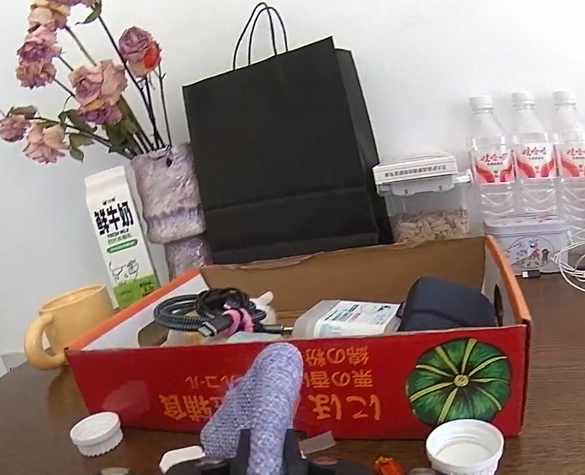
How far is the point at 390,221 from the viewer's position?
0.578m

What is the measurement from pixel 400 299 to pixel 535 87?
1.273 feet

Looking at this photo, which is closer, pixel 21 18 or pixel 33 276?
pixel 21 18

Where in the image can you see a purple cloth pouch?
(261, 412)

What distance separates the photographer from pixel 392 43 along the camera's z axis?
0.618m

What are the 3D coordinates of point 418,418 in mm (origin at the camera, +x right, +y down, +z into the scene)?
(73, 99, 231)

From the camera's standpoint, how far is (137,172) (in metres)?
0.684

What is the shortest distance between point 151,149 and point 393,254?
1.442 feet

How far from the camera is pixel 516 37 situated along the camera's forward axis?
0.549 metres

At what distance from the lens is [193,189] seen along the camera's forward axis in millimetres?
678

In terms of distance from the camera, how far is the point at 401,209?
557 millimetres

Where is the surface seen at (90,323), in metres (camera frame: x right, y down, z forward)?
(-0.242, 0.096, 0.493)

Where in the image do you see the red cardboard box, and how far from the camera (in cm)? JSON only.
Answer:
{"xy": [326, 393], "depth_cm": 24.5}

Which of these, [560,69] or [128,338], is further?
[560,69]

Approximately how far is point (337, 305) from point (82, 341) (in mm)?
212

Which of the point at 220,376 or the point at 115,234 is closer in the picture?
the point at 220,376

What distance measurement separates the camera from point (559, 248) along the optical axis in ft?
1.559

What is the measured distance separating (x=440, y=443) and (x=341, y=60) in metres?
0.487

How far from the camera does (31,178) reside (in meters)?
0.951
